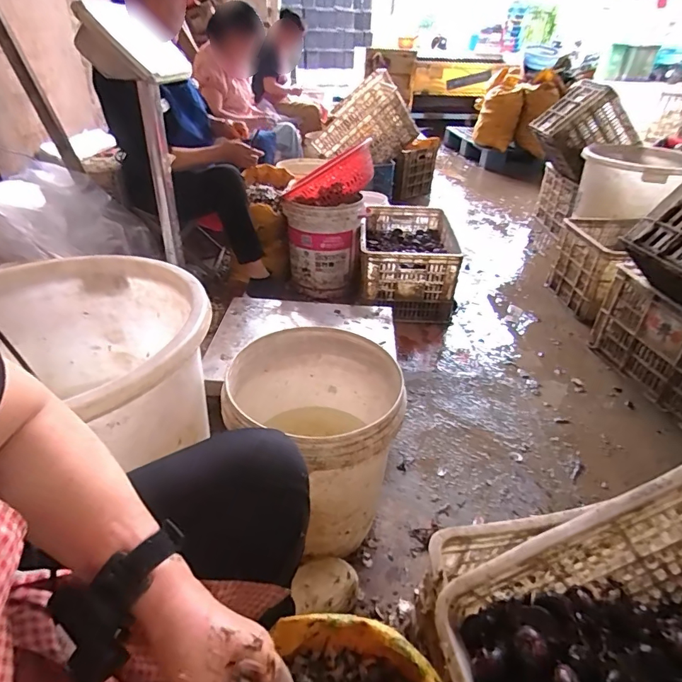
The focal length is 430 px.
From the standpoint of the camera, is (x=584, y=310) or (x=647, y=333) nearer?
(x=647, y=333)

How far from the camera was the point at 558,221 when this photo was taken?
7.906 ft

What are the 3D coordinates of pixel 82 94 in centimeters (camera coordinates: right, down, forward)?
(-121.2, -115.6, 203.6)

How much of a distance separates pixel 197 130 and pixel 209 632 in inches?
65.74

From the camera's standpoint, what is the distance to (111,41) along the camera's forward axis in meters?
0.77

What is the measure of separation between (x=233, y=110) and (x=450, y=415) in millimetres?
2027

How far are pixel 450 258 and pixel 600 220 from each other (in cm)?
78.5

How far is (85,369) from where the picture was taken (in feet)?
2.89

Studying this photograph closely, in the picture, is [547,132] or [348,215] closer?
[348,215]

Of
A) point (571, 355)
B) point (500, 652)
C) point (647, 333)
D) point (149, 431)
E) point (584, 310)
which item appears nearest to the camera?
point (500, 652)

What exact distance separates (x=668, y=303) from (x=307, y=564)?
3.904 ft

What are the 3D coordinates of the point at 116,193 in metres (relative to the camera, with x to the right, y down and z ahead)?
(-0.790, -0.521, 1.532)

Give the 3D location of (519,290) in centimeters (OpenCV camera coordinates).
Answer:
(77.4, -21.7, 188.2)

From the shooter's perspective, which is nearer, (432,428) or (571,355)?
(432,428)

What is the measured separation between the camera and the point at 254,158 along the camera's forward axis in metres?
1.57

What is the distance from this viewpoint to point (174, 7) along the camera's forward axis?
1290mm

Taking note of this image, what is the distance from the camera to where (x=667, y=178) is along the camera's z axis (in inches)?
62.39

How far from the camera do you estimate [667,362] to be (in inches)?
49.51

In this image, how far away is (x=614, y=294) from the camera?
143.0cm

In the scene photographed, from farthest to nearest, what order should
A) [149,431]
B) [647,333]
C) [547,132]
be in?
[547,132], [647,333], [149,431]

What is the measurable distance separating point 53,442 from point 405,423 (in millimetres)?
940

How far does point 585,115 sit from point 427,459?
69.59 inches

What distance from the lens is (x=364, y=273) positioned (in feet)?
5.02
